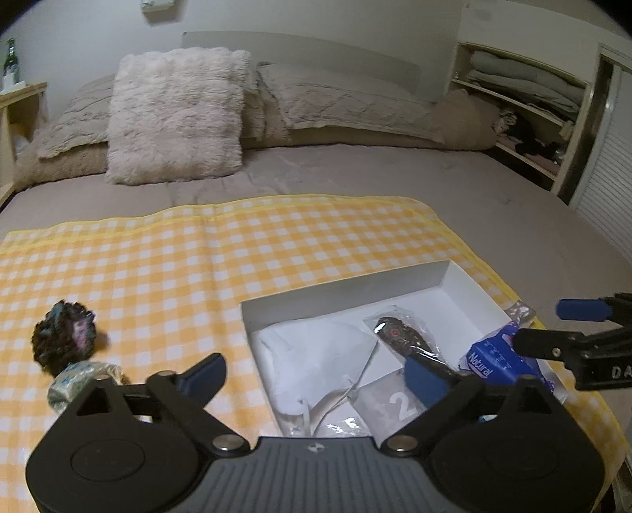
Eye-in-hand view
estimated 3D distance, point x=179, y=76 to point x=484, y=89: 147 centimetres
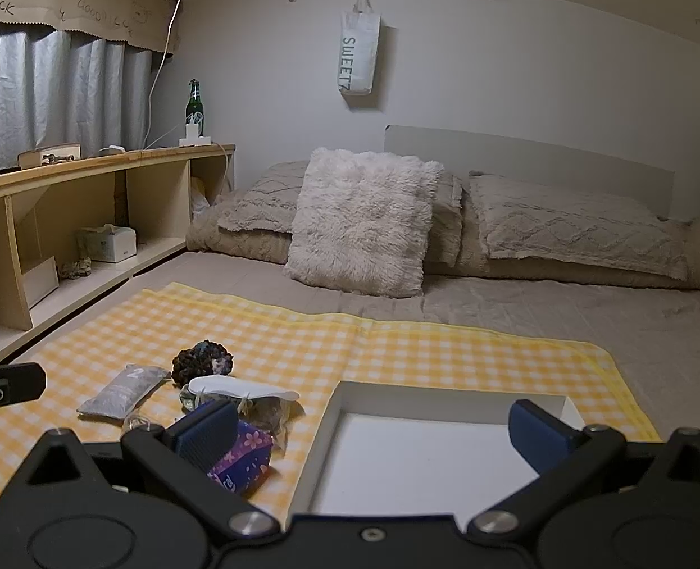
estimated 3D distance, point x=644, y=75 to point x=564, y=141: 47 centimetres
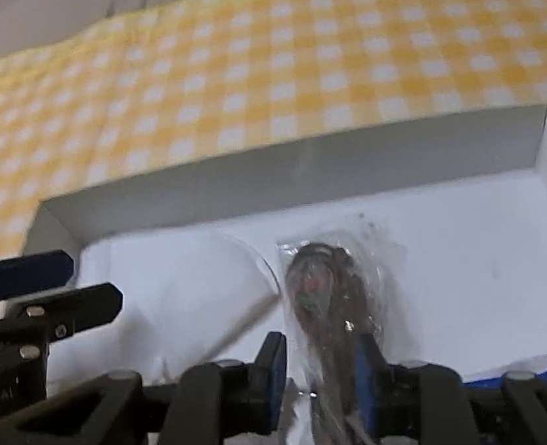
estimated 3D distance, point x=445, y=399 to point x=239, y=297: 20 centimetres
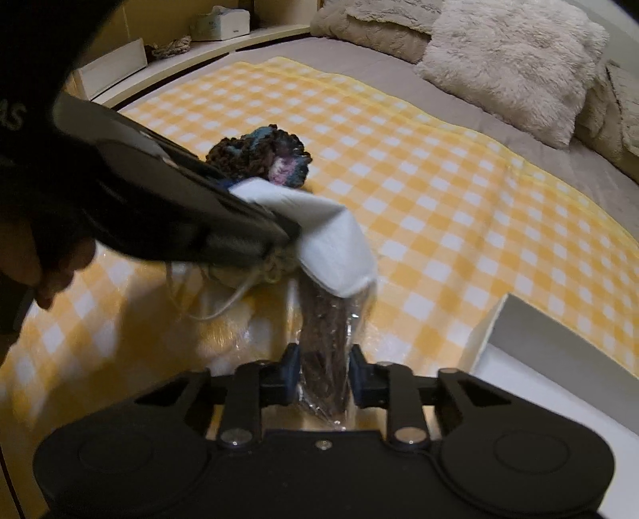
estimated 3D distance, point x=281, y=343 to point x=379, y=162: 23 centimetres
